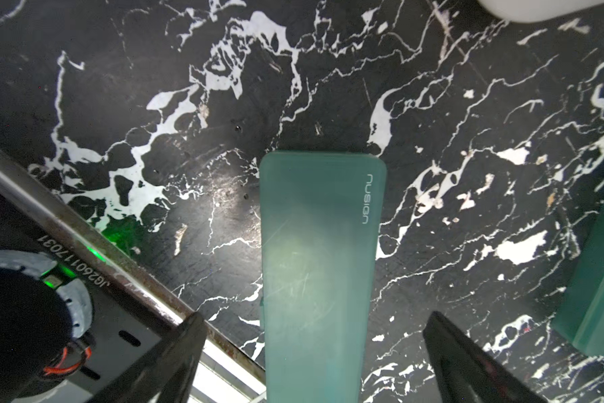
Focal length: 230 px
The lateral move that lines the hand up with the green case at 322,191 is 0.3 cm to the right.
In camera coordinates, the green case at 322,191 has a depth of 12.0 cm.
